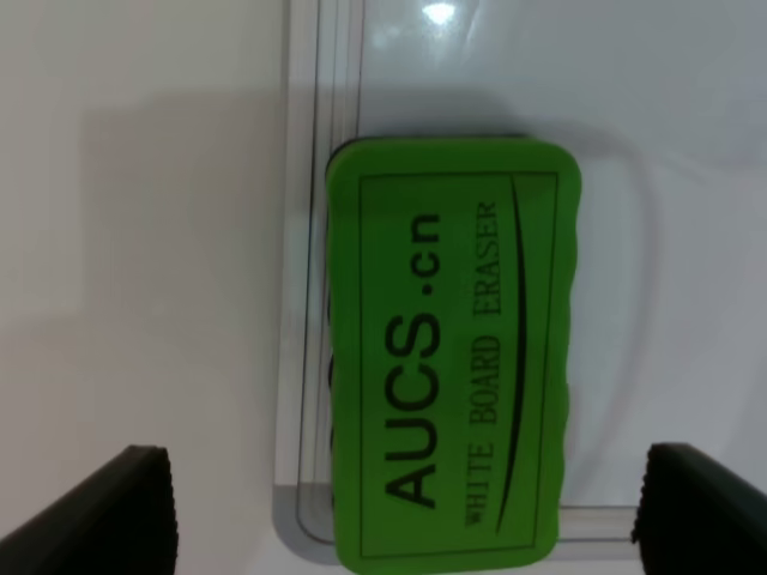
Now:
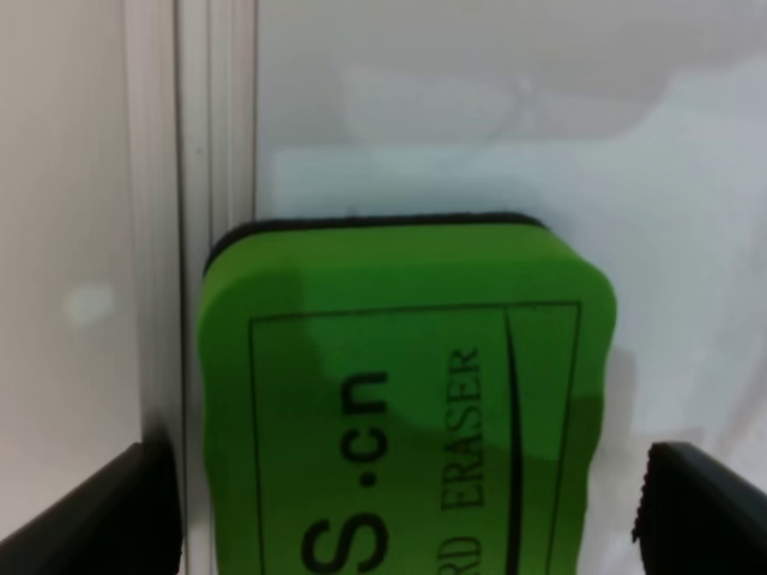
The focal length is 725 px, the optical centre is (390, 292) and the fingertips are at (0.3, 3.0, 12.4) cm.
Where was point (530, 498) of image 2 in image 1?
[531, 309]
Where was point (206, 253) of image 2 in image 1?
[328, 157]
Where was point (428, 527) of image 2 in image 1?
[465, 327]
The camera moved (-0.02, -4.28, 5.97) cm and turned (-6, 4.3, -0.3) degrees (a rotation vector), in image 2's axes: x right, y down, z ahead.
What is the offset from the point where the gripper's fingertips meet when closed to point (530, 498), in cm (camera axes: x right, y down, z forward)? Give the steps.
In image 1: (531, 309)
Lens distortion: small
Without the rotation = (531, 309) rotated by (6, -4.3, 0.3) degrees = (476, 234)
Disparity in y = 234 − 498 = -264 px
Pixels from centre = 234 − 292 = -58 px
Depth = (focal length × move down − pixels from centre × move ahead) ÷ disparity = (725 × (-4.28) − (-58) × 5.97) ÷ (-264) = (-3103 − (-346.26)) ÷ (-264) = -2756.74 ÷ (-264) = 10.4 cm
Right of the camera = (x − centre x) × depth ÷ focal length = (530 − 390) × 10.4 ÷ 725 = 2.0 cm
Down from the camera = (y − centre y) × depth ÷ focal length = (498 − 292) × 10.4 ÷ 725 = 3.0 cm
From the fingertips = (right, down, depth) − fingertips = (2.0, 3.0, 10.4) − (0.3, 3.0, 12.4) = (1.7, 0.0, -2.0) cm
Between the fingers? yes
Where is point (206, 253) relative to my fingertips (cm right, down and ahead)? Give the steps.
In image 1: (328, 157)
Lens distortion: small
Without the rotation = (328, 157) rotated by (6, -4.3, 0.3) degrees = (271, 74)
Disparity in y = 74 − 253 = -179 px
Pixels from centre = 74 − 292 = -218 px
Depth = (focal length × move down − pixels from centre × move ahead) ÷ disparity = (725 × (-4.28) − (-218) × 5.97) ÷ (-179) = (-3103 − (-1301.46)) ÷ (-179) = -1801.54 ÷ (-179) = 10.1 cm
Right of the camera = (x − centre x) × depth ÷ focal length = (206 − 390) × 10.1 ÷ 725 = -2.6 cm
Down from the camera = (y − centre y) × depth ÷ focal length = (253 − 292) × 10.1 ÷ 725 = -0.5 cm
From the fingertips = (right, down, depth) − fingertips = (-2.6, -0.5, 10.1) − (0.3, 3.0, 12.4) = (-2.9, -3.5, -2.3) cm
Between the fingers? no
